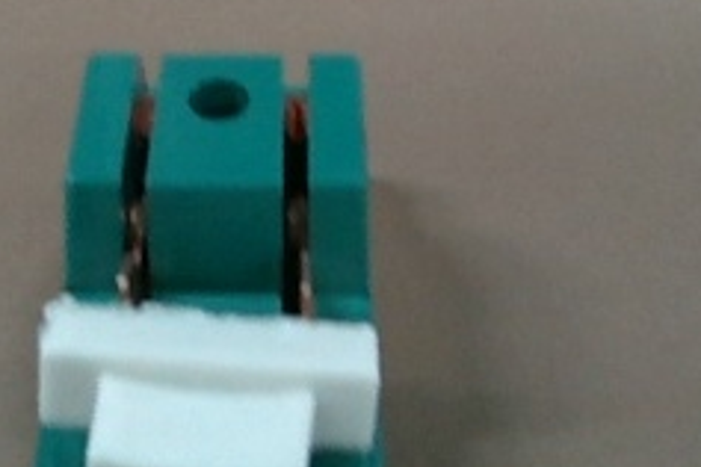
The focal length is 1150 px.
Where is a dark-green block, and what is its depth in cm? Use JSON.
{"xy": [211, 184], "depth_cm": 15.2}
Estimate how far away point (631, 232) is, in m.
0.209
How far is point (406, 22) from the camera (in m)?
0.254
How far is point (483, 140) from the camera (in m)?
0.227
